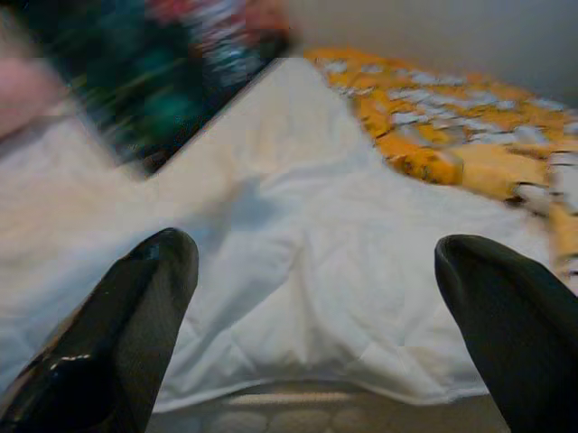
[request] Estimate the camera's range to the white sheet near 308,253. I need it in millimetres.
[reply] around 415 millimetres
[request] Estimate the camera's range to point 179,75. I need it in millimetres.
[reply] around 266 millimetres
[request] Estimate the camera's range to point 211,279. I need it in millimetres.
[reply] around 364 millimetres
[request] Estimate the camera's range to point 396,329. I need it in millimetres.
[reply] around 372 millimetres
[request] Estimate the camera's range to point 284,411. I need it in millimetres.
[reply] around 366 millimetres
[request] Estimate the camera's range to point 246,376. I need it in millimetres.
[reply] around 349 millimetres
[request] Who is nearer to the camera, point 284,219 or point 357,157?
[reply] point 284,219
